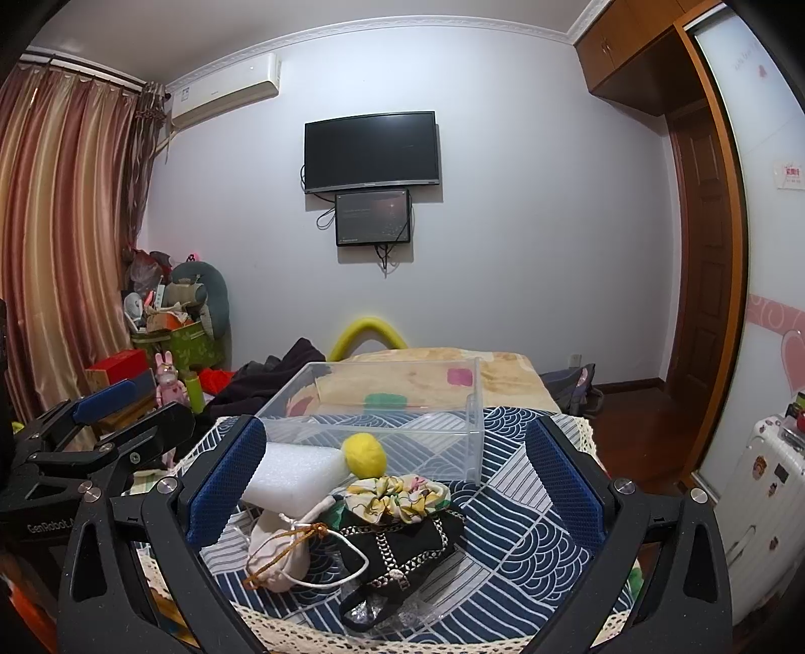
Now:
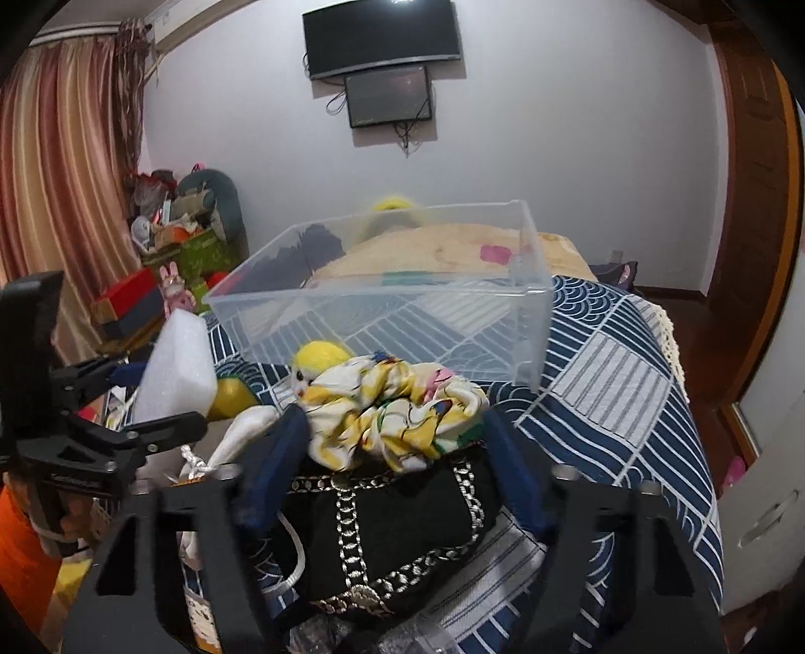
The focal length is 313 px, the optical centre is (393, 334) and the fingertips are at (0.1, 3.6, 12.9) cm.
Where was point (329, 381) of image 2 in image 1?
[363, 484]
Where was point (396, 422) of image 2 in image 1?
[405, 501]
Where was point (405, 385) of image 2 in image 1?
[398, 486]
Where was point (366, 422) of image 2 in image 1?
[387, 502]
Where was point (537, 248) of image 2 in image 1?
[479, 397]
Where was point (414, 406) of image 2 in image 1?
[409, 493]
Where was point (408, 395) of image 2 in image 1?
[402, 490]
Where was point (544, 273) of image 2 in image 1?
[480, 419]
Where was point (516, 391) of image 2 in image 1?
[466, 485]
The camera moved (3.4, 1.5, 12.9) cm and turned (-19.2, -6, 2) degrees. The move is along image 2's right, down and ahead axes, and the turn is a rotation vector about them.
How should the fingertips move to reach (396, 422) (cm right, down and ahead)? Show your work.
Match in image 1: (405, 501)
Lens distortion: large, but it has little effect on this depth
Without the rotation = (405, 501) rotated by (19.2, 6, -2) degrees = (439, 383)
Parallax in x = 439 - 396 = 43 px
Pixels from centre = 439 - 393 = 46 px
Depth = (focal length · move right - pixels from centre · move ahead) / parallax = (313 · 3.4 - 46 · 12.9) / 43 = (1064.2 - 593.4) / 43 = 470.8 / 43 = 10.9 cm
Right of the camera = (x - centre x) · depth / focal length = (396 - 393) · 10.9 / 313 = 0.1 cm
Down from the camera = (y - centre y) · depth / focal length = (422 - 334) · 10.9 / 313 = 3.1 cm
From the fingertips = (right, down, depth) - fingertips = (0.1, 3.1, 10.9) - (0.1, 3.6, 12.9) = (0.0, -0.5, -2.0) cm
Between the fingers? yes
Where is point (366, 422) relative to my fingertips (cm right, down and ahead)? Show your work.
Match in image 1: (387, 502)
Lens distortion: large, but it has little effect on this depth
Without the rotation = (387, 502) rotated by (19.2, 6, -2) degrees = (423, 384)
Parallax in x = 423 - 366 = 57 px
Pixels from centre = 423 - 393 = 30 px
Depth = (focal length · move right - pixels from centre · move ahead) / parallax = (313 · 3.4 - 30 · 12.9) / 57 = (1064.2 - 387) / 57 = 677.2 / 57 = 11.9 cm
Right of the camera = (x - centre x) · depth / focal length = (366 - 393) · 11.9 / 313 = -1.0 cm
Down from the camera = (y - centre y) · depth / focal length = (422 - 334) · 11.9 / 313 = 3.3 cm
From the fingertips = (right, down, depth) - fingertips = (-1.0, 3.3, 11.9) - (0.1, 3.6, 12.9) = (-1.1, -0.3, -1.0) cm
Between the fingers? yes
